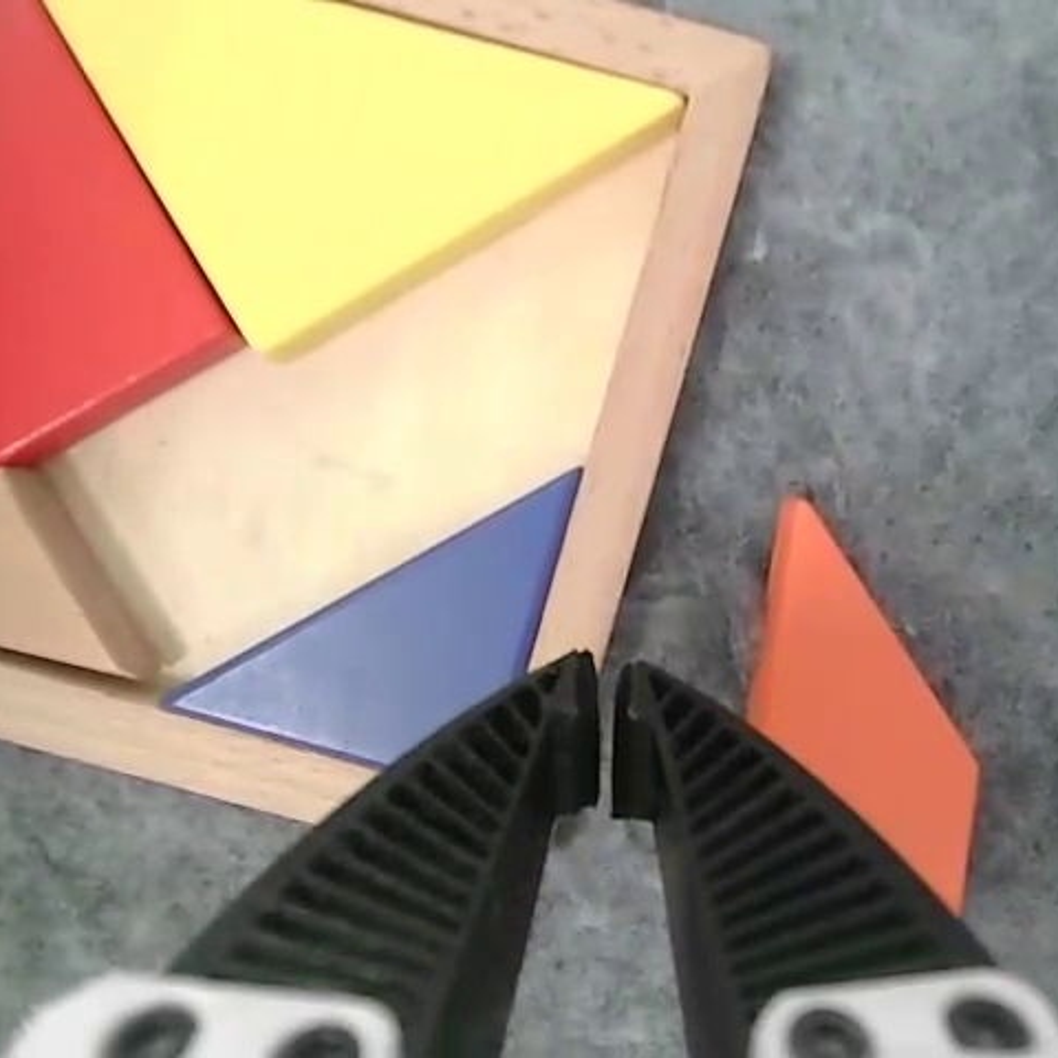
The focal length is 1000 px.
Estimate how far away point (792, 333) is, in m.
0.151
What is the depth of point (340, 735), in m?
0.143
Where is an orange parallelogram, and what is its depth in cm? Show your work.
Pixel: (858, 686)
Endpoints: (766, 589), (965, 894)
Span in the image = √((965 − 766)² + (894 − 589)²) = 364 px
Actual span ≈ 5.2 cm
Distance = focal length × actual span ÷ span in the image = 1000 × 5.2 ÷ 364 = 14.3 cm
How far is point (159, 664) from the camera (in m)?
0.150
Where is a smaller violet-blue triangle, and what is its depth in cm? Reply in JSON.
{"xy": [395, 640], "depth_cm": 14.3}
